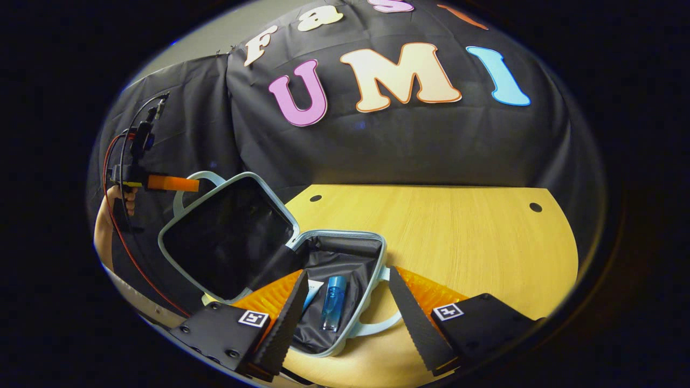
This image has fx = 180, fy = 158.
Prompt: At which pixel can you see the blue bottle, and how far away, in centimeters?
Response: (333,302), 28 cm

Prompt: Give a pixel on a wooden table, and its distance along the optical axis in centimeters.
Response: (458,236), 37 cm

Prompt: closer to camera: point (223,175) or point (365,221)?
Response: point (365,221)

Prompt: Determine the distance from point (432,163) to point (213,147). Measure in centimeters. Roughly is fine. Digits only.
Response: 107

